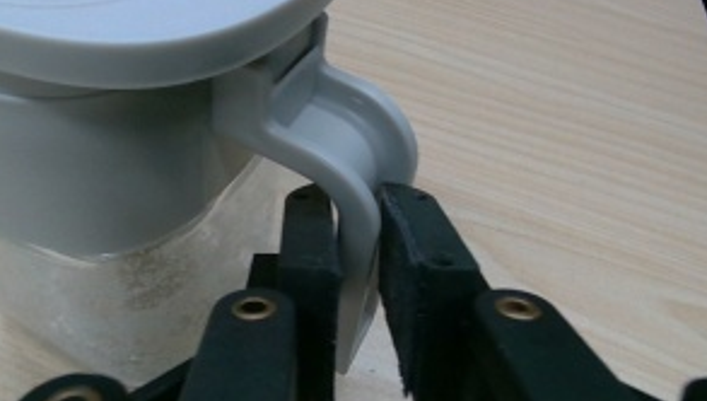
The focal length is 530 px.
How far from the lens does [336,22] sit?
0.28 metres

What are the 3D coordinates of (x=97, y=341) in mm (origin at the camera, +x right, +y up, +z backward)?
(-60, -33, -119)

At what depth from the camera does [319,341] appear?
7.7 centimetres

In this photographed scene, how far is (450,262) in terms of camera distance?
0.263ft

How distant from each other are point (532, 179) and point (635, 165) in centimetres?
5.6

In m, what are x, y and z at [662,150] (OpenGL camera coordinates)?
(0.144, 0.023, -0.257)

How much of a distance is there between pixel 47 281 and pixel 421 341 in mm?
70

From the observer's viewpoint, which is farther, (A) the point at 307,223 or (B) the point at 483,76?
(B) the point at 483,76

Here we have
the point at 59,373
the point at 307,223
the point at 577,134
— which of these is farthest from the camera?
the point at 577,134

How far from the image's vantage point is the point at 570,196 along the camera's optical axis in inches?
8.85

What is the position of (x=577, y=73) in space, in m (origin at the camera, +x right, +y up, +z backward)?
(0.119, 0.068, -0.288)

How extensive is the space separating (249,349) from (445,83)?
0.725ft

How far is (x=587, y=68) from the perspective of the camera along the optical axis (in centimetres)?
29.4

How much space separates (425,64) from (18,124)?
22.6 centimetres

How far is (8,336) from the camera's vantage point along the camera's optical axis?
142 millimetres

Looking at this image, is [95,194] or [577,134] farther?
[577,134]

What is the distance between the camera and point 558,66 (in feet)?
0.95

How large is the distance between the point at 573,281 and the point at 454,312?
13.5 cm

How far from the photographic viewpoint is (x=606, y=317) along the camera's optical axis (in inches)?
7.41

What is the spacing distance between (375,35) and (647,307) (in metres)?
0.18

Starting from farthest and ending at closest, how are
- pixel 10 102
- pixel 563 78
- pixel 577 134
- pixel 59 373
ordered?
pixel 563 78, pixel 577 134, pixel 59 373, pixel 10 102

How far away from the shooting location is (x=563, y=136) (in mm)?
251

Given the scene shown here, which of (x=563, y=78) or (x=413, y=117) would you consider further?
(x=563, y=78)
